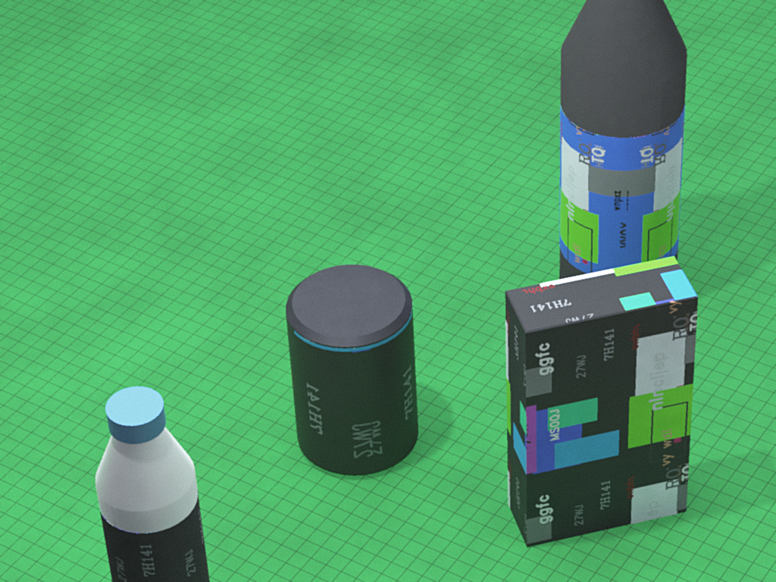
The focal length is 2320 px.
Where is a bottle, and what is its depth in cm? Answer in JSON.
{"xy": [148, 495], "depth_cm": 121.5}
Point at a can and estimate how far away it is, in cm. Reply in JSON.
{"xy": [353, 369], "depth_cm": 133.6}
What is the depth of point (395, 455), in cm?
139.0
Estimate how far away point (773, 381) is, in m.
1.444
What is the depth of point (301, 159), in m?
1.644
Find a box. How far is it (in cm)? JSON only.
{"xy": [599, 399], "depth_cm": 128.4}
